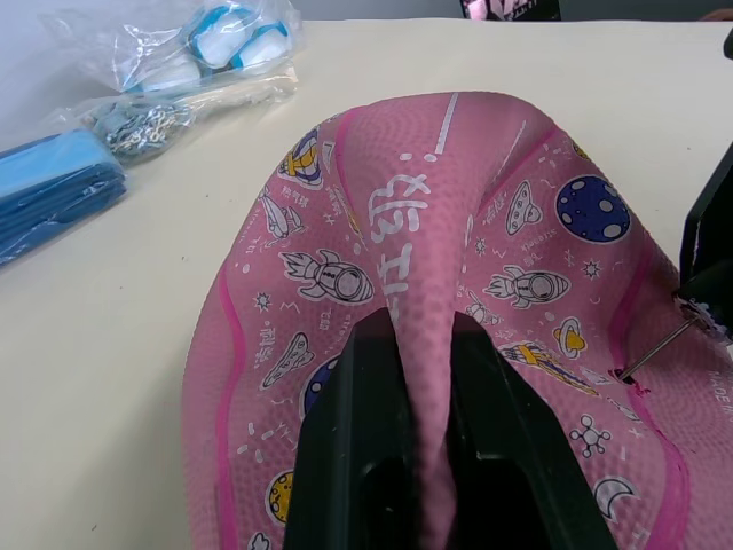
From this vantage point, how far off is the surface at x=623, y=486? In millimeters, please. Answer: Approximately 82 millimeters.
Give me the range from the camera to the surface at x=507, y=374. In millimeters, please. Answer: Approximately 66 millimeters.
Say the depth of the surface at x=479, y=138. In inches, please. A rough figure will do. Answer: Approximately 4 inches.
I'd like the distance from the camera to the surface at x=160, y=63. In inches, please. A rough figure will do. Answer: Approximately 21 inches.
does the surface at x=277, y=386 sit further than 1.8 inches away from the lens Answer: Yes.
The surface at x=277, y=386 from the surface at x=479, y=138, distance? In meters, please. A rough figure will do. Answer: Approximately 0.08 meters.
